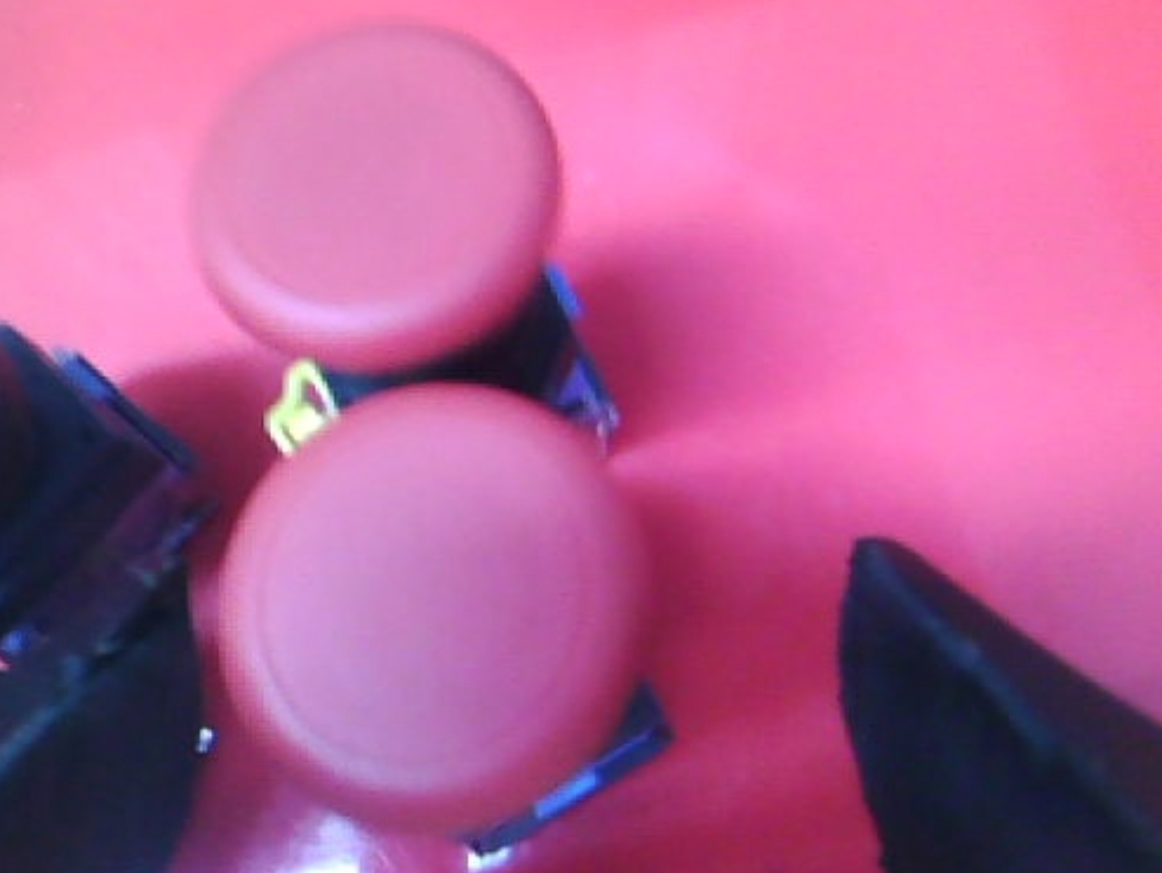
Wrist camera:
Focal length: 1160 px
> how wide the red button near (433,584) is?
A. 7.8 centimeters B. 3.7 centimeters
B.
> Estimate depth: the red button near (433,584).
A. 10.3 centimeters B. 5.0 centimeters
A.
